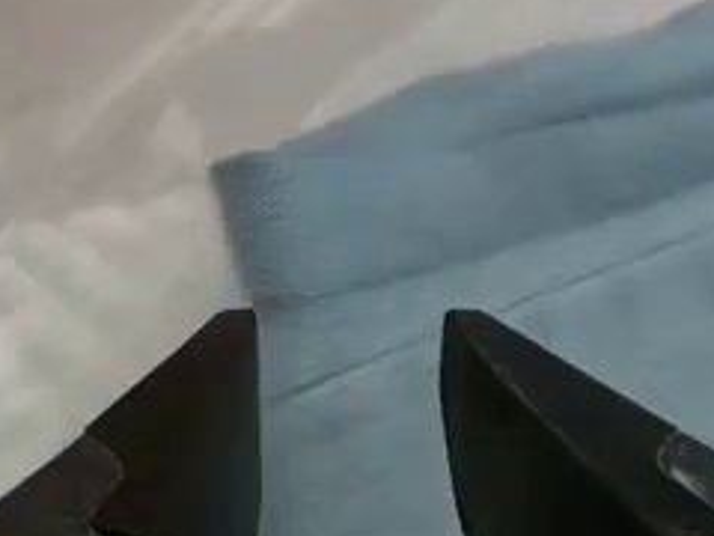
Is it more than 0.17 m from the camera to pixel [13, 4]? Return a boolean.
True
